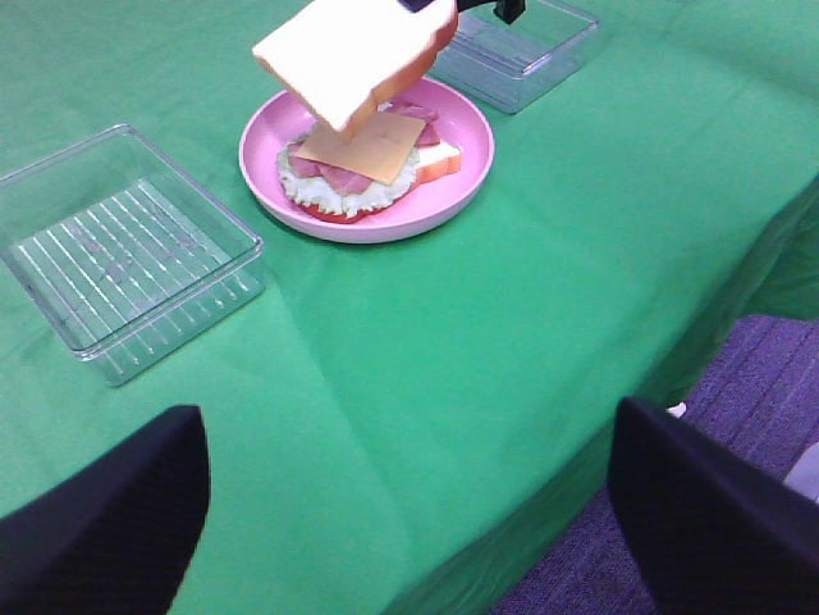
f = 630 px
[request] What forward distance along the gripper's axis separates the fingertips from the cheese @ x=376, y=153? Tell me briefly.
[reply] About 0.41 m along the axis.
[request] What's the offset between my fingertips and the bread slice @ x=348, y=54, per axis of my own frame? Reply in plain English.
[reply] 0.03 m to the left, 0.06 m up and 0.36 m forward, relative to the hand.
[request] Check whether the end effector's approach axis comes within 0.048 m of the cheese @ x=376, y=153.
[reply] Yes
